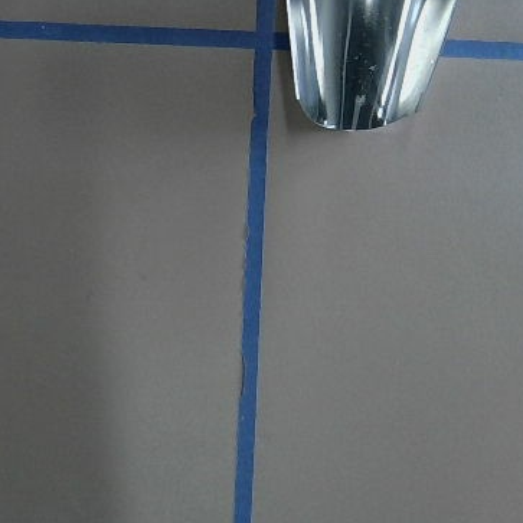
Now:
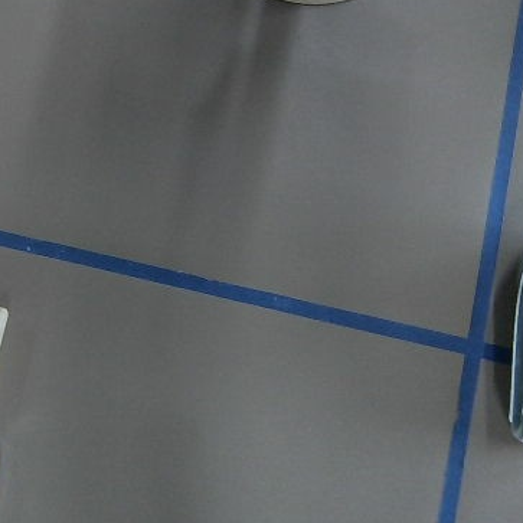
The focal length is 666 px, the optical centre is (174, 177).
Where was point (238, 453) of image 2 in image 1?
[30, 195]
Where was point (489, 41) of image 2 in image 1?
out of view
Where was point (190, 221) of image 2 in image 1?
out of view
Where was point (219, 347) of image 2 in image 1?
out of view
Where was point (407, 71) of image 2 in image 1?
out of view
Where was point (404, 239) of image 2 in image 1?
out of view
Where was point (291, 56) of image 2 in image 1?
out of view
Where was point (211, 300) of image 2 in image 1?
out of view
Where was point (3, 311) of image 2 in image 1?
out of view
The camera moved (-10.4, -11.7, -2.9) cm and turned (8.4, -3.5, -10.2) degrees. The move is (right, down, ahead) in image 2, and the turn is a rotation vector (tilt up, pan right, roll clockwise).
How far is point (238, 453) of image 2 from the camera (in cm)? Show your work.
Same point in image 1: (30, 195)
Lens distortion: small
Without the rotation = (30, 195) rotated by (-8.4, 3.5, 10.2) degrees = (61, 270)
Disparity in y = 270 - 453 = -183 px
Pixels from centre = 270 - 177 = 93 px
Depth = (focal length × move down - pixels from centre × move ahead) / disparity = (666 × (-11.7) - 93 × (-2.9)) / (-183) = (-7792.2 - (-269.7)) / (-183) = -7522.5 / (-183) = 41.1 cm
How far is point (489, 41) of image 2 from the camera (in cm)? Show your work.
Same point in image 1: out of view, so can't triangulate
Depth ≈ 44.9 cm
